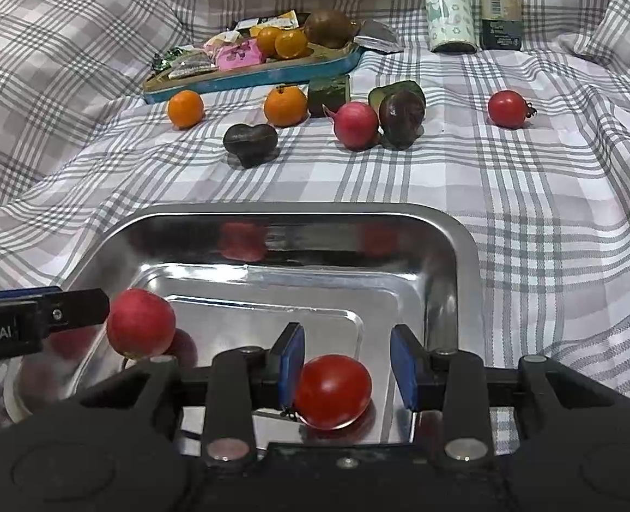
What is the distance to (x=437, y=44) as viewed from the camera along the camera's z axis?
45.3 centimetres

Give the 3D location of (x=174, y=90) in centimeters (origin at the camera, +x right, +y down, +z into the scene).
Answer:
(-18.8, -21.2, 47.9)

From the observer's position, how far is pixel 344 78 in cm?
35.1

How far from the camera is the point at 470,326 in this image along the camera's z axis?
0.555ft

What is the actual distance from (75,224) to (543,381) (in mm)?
356

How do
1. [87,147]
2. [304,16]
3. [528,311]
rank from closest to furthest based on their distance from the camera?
[528,311], [87,147], [304,16]

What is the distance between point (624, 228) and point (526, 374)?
185mm

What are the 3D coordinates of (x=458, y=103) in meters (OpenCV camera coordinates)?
(0.131, -0.141, 0.342)

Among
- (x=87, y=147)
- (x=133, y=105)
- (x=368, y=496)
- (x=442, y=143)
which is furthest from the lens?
(x=133, y=105)

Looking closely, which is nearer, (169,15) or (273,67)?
(273,67)

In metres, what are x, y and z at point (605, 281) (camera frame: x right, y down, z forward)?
(0.157, 0.016, 0.182)

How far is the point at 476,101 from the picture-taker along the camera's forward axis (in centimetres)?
34.9

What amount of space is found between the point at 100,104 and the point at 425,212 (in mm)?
487

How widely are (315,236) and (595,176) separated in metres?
0.204

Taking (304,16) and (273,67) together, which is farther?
(304,16)

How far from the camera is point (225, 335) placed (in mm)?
231

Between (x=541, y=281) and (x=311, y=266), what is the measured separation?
136 mm

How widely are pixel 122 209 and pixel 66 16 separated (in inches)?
16.03

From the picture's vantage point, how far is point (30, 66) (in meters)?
0.402

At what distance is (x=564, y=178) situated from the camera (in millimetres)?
241

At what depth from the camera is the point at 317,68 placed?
17.01 inches

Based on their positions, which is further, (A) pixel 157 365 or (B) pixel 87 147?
(B) pixel 87 147

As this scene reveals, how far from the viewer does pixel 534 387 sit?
7.1 centimetres
